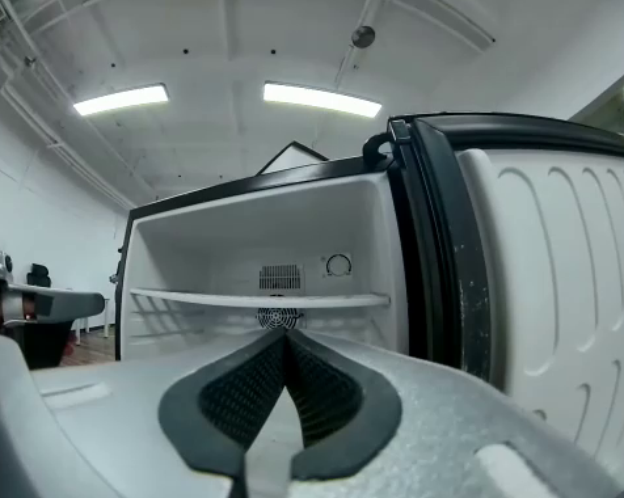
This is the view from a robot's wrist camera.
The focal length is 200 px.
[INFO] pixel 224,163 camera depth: 351 cm
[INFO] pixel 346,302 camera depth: 17 cm
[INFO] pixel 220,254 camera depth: 40 cm
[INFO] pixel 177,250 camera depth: 33 cm
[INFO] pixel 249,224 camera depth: 27 cm
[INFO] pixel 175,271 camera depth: 32 cm
